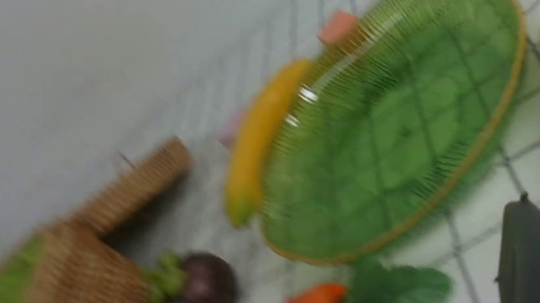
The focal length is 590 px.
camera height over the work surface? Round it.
It's 26 cm up.
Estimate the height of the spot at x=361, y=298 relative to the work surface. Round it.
Its height is 3 cm.
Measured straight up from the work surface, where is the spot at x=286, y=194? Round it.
It's 2 cm up.
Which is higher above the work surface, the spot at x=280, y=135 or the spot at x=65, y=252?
The spot at x=65, y=252 is higher.
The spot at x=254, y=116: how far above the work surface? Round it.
Its height is 3 cm.
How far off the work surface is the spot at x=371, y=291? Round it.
Its height is 3 cm.
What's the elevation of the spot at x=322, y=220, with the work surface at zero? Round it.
Its height is 0 cm.
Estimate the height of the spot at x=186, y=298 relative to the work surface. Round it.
It's 4 cm up.
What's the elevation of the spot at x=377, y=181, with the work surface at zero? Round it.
It's 0 cm up.
